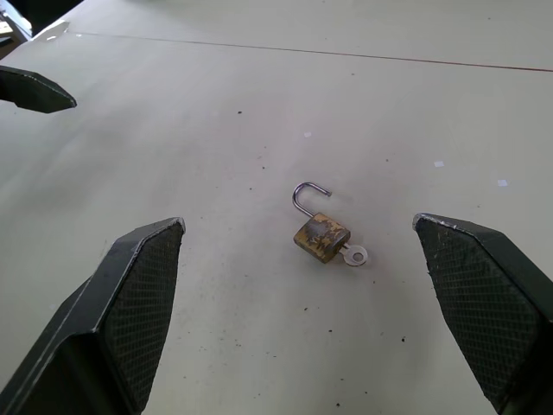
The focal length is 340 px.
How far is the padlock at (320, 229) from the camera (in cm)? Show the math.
True span ~ 2.4 cm
Endpoints: (297, 244), (335, 221)
Span in the image = sqrt((335 - 297)**2 + (244 - 221)**2) = 44 px
Distance = focal length * true span / span in the image = 340 * 2.4 / 44 = 18.5 cm
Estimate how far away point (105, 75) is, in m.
0.406
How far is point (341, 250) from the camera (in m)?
0.180
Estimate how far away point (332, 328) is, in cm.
15.7
